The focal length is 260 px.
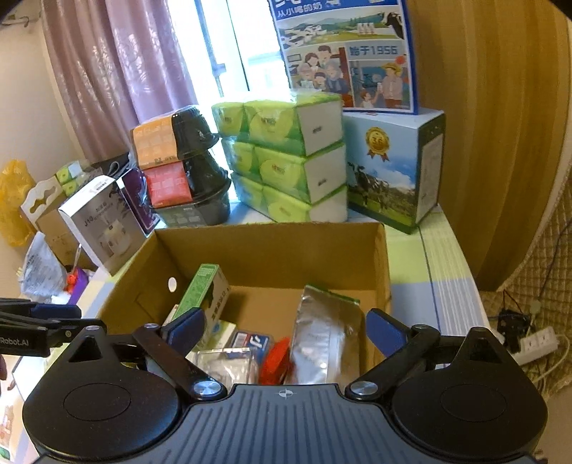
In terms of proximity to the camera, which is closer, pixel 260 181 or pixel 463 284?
pixel 463 284

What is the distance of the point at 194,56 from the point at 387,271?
4.822 ft

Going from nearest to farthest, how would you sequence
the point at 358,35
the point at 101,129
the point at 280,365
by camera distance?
the point at 280,365 → the point at 358,35 → the point at 101,129

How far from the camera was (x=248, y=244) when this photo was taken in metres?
0.365

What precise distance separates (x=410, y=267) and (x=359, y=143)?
223 millimetres

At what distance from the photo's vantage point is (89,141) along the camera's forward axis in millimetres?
1408

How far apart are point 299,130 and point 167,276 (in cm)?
30.7

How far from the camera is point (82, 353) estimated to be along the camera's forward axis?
0.064 m

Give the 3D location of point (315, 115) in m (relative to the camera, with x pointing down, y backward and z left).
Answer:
(-0.185, -0.344, -0.042)

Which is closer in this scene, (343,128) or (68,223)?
(343,128)

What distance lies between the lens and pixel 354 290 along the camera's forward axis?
15.28 inches

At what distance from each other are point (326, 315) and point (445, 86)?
0.501m

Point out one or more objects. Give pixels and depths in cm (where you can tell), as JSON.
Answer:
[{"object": "silver foil pouch", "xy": [323, 339], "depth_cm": 29.5}, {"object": "clear plastic bag", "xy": [225, 363]}, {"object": "small blue-and-white pack", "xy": [252, 341], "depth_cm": 32.7}, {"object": "green carton", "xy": [200, 288], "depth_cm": 34.3}, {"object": "open cardboard box", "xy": [271, 246], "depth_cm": 35.8}, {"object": "power strip", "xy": [536, 342]}]

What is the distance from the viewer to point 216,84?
1316 mm

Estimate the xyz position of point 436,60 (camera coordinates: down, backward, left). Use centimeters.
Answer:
(-36.7, -36.8, -29.6)

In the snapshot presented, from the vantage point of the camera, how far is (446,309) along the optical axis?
0.329m

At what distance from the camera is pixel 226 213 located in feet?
1.934

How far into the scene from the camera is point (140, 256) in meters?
0.354
